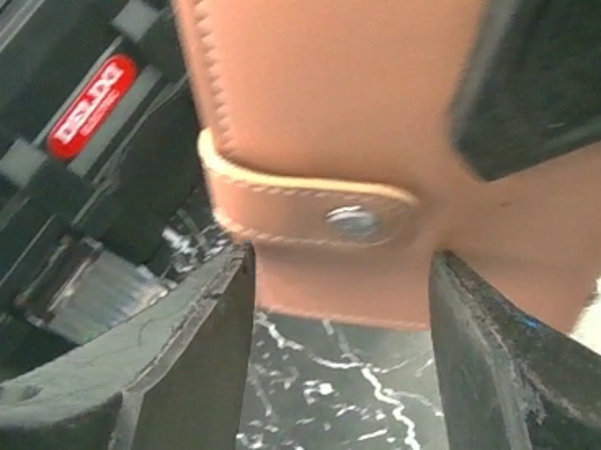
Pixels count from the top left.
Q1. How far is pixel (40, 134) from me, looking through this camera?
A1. 46.1 cm

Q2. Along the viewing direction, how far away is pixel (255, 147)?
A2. 12.2 cm

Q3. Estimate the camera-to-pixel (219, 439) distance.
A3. 11.4 cm

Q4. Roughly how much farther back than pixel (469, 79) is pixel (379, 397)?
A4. 35.0 cm

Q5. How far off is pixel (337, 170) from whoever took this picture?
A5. 12.3 cm

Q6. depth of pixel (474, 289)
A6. 11.4 cm

